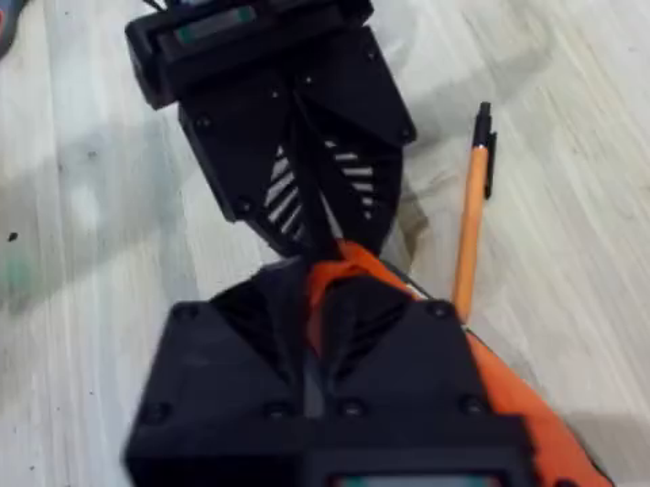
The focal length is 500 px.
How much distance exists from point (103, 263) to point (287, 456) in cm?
28.5

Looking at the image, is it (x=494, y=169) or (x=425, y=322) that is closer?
(x=425, y=322)

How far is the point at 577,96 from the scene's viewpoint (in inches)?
12.65

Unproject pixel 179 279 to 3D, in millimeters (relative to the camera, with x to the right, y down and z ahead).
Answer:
(-97, 24, 327)

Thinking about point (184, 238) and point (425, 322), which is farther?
point (184, 238)

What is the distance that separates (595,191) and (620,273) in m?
0.051

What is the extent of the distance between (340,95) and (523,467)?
5.93 inches

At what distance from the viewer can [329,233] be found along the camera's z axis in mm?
216

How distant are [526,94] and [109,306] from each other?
1.019ft

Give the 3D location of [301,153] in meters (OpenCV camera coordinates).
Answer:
(-0.010, -0.038, 0.205)

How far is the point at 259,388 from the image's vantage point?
0.391ft

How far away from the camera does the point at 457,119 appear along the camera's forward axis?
330 millimetres

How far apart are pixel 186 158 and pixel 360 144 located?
0.602 feet

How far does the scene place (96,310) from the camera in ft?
1.082

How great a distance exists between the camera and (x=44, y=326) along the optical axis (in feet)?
1.092

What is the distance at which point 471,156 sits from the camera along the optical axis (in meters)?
0.313

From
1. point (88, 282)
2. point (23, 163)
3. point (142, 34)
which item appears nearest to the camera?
point (142, 34)

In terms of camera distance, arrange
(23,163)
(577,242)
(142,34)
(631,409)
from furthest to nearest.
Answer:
(23,163)
(577,242)
(631,409)
(142,34)

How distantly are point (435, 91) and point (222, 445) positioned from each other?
0.295 metres

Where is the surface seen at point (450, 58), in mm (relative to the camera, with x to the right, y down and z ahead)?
(86, -128, 344)

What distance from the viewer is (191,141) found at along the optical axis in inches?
7.64

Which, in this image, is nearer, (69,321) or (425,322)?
(425,322)

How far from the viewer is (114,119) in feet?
1.229
